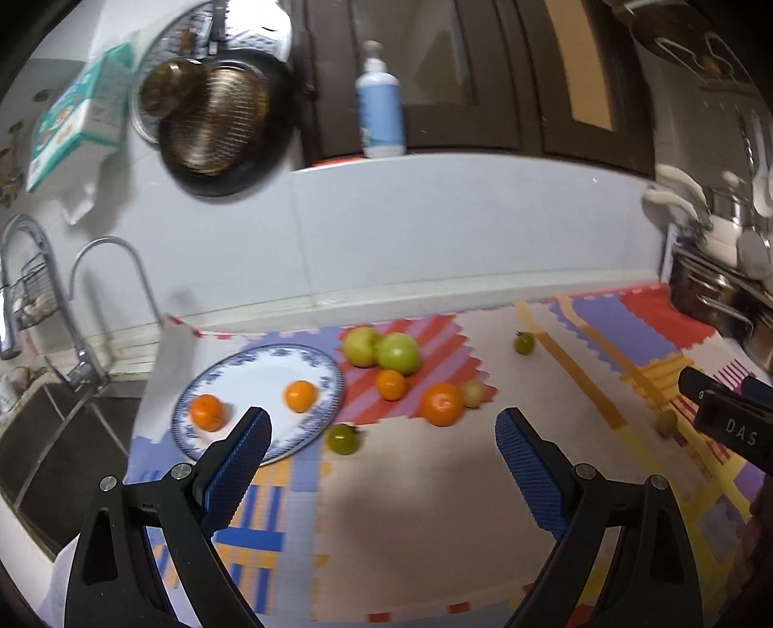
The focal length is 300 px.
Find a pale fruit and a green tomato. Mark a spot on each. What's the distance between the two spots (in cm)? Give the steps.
Pale fruit: at (472, 392), depth ~ 27.3 cm
Green tomato: at (343, 438), depth ~ 24.2 cm
Gap across the image ~ 12.5 cm
Depth gap = 27.3 - 24.2 = 3.1 cm
Total distance = sqrt(gap across the image**2 + depth gap**2) = sqrt(12.5**2 + 3.1**2) = 12.9 cm
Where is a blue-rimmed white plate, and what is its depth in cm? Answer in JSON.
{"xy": [251, 372], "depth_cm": 37.3}
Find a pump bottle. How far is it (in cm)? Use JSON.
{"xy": [380, 107], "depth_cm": 32.0}
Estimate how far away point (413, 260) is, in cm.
42.4
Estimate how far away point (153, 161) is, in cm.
30.7
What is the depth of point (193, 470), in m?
0.064
